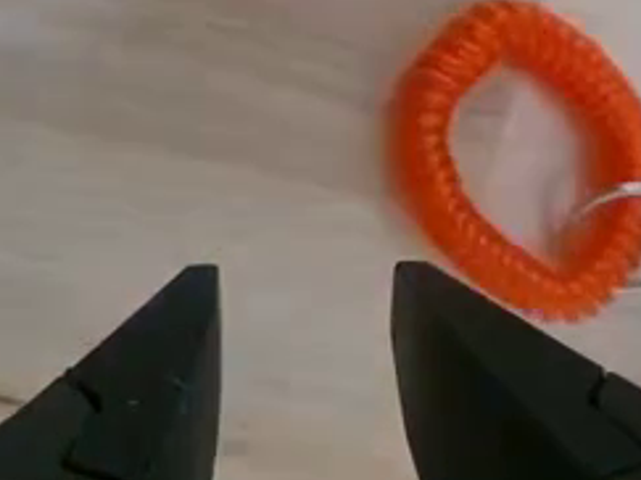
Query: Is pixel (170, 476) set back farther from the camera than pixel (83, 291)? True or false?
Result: False.
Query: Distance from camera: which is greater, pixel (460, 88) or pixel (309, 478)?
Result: pixel (309, 478)
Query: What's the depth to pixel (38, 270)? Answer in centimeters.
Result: 16
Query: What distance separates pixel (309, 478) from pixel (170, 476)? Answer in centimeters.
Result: 12
